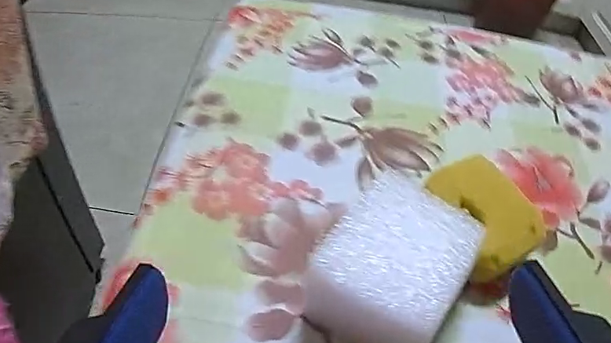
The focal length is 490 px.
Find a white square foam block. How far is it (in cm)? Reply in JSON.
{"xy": [386, 275], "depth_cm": 19.5}
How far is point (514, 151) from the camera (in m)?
0.335
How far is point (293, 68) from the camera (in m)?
0.371
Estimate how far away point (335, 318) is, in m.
0.203
